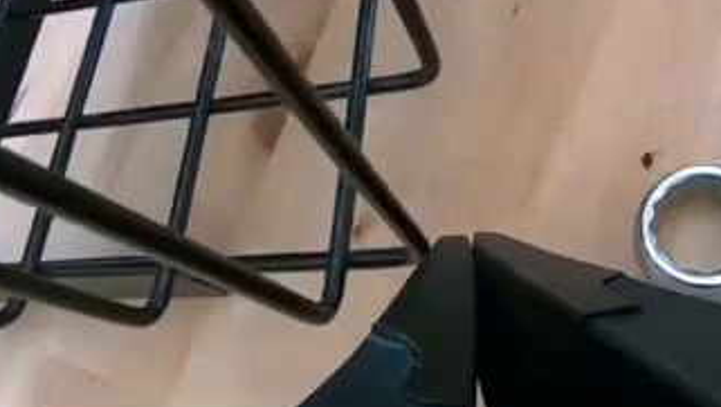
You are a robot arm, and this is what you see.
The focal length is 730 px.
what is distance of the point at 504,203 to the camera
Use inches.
4.9 in.
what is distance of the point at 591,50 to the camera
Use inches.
5.1 in.
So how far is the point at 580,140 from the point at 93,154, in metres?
0.122 m.
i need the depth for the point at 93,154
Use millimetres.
186 mm.
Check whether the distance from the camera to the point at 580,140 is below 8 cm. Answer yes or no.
No.
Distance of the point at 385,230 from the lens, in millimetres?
136 mm.
